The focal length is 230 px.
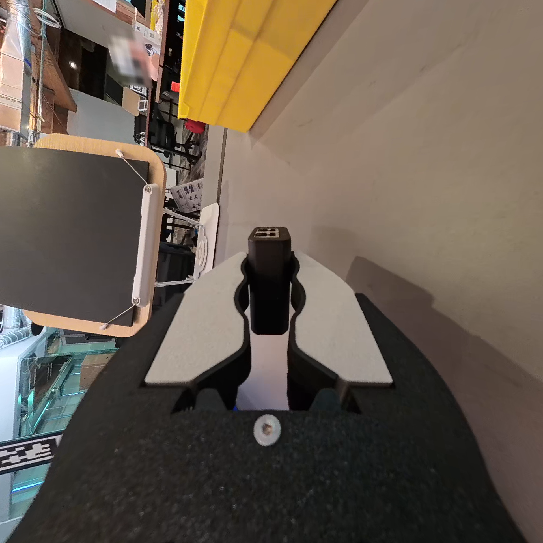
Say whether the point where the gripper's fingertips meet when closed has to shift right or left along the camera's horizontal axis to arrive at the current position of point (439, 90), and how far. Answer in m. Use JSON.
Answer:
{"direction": "right", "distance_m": 0.094}

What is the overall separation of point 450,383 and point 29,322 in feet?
21.111

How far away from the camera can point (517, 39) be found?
100 millimetres

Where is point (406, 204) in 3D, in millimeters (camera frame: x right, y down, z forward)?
(81, -40, 137)

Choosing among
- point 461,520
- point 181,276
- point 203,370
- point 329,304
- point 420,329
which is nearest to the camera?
point 461,520

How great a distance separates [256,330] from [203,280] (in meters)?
0.040

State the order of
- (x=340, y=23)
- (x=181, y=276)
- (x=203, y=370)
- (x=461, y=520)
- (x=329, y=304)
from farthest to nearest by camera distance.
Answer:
(x=181, y=276) > (x=340, y=23) > (x=329, y=304) > (x=203, y=370) > (x=461, y=520)

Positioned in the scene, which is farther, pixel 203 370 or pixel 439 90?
pixel 439 90

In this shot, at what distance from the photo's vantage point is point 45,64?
4870 mm

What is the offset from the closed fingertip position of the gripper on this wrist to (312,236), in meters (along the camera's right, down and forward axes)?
(0.039, -0.022, 0.066)

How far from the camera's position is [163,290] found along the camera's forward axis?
1738mm

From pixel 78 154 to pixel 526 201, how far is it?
1.818 ft

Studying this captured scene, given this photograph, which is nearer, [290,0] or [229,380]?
[229,380]

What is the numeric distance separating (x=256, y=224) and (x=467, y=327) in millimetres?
254

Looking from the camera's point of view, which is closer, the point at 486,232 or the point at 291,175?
the point at 486,232

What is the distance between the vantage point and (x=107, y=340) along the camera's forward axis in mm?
1692

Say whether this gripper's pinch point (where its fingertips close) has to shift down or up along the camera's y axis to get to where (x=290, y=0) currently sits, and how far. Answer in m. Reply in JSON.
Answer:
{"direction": "up", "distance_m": 0.229}

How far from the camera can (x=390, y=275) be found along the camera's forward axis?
5.59 inches

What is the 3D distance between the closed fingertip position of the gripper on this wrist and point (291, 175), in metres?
0.144

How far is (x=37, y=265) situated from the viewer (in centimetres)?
41.2

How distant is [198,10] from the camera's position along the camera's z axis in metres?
0.352

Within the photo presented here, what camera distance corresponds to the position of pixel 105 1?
3871 mm

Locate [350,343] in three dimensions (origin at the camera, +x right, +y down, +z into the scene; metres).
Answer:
(0.025, 0.023, 0.073)

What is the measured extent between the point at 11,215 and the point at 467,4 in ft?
2.149

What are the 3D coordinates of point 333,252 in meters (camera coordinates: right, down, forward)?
(0.050, -0.016, 0.186)

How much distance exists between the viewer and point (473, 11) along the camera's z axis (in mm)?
115

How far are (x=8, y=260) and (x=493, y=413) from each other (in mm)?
672
